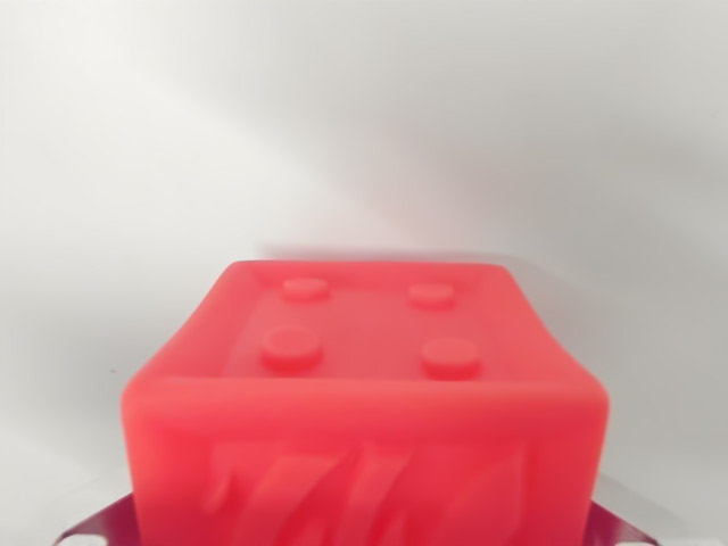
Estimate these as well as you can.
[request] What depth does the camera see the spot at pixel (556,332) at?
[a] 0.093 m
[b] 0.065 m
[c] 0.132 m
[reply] [c] 0.132 m
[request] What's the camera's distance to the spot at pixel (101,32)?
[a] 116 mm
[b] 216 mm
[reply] [a] 116 mm
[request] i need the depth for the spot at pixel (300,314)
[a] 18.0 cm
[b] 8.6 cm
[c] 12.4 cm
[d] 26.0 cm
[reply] [b] 8.6 cm
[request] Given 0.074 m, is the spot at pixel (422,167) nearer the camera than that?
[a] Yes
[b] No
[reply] [b] No
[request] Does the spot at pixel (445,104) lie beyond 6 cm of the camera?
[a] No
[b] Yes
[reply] [b] Yes
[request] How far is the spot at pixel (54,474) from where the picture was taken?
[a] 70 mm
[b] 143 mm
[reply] [b] 143 mm
